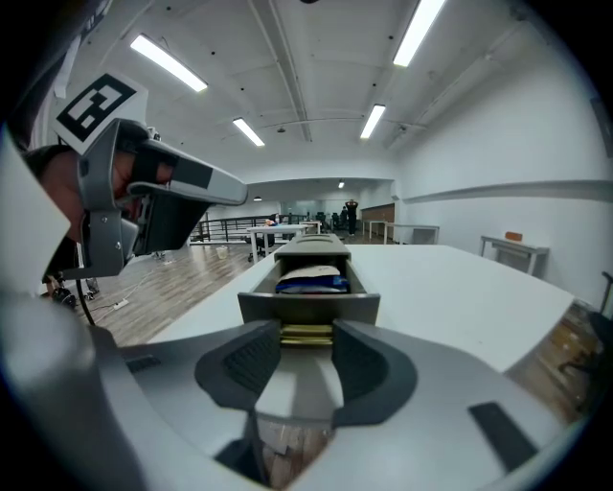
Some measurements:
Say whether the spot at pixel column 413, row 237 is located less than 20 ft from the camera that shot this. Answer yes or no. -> Yes.
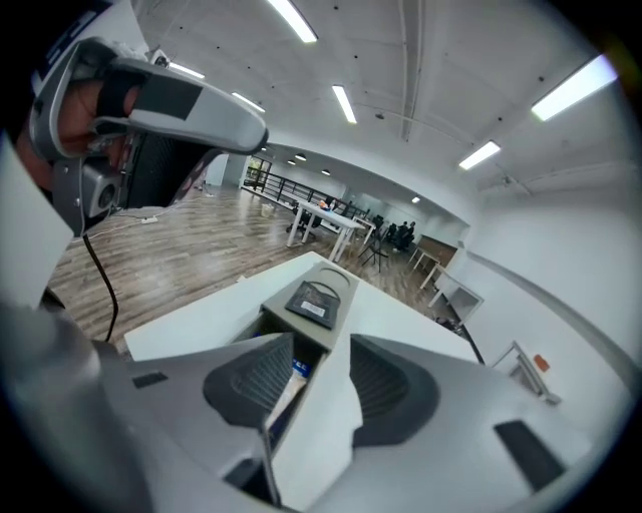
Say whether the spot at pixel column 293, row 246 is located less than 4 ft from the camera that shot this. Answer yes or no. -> No.
